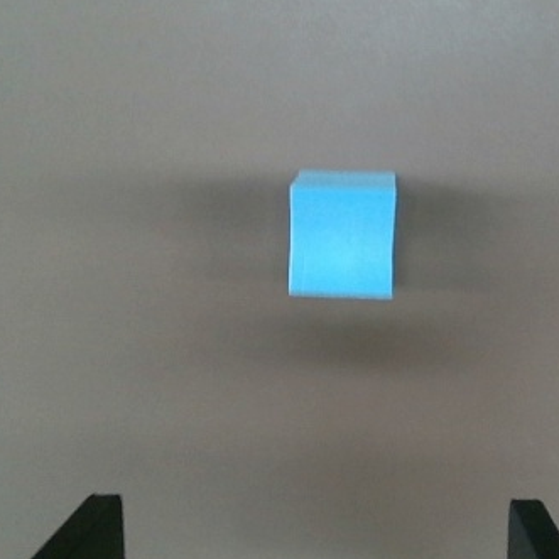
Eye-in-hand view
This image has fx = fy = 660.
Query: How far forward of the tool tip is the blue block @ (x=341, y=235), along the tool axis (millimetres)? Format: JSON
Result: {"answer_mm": 192}
